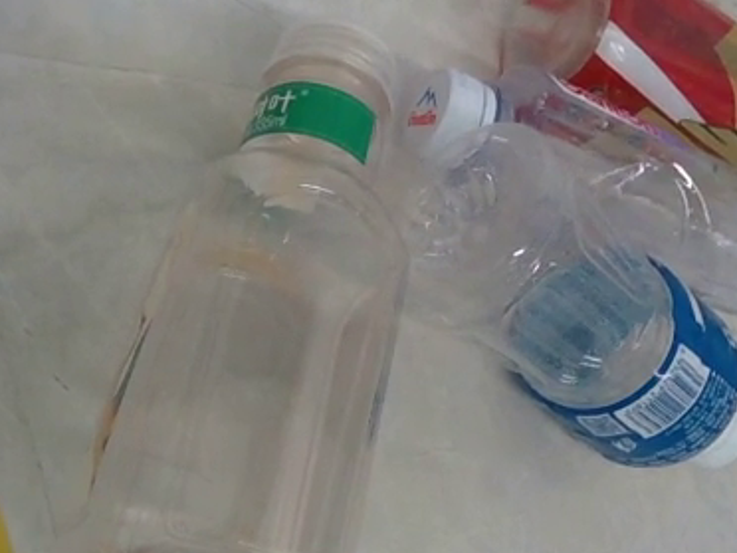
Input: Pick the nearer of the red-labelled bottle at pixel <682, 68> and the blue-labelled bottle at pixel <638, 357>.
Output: The blue-labelled bottle.
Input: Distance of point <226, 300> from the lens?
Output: ~174 millimeters.
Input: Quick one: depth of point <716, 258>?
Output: ~299 millimeters.
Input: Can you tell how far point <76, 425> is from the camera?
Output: ~199 millimeters.
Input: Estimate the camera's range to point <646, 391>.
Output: ~227 millimeters.
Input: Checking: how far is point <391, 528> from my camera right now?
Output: ~233 millimeters.
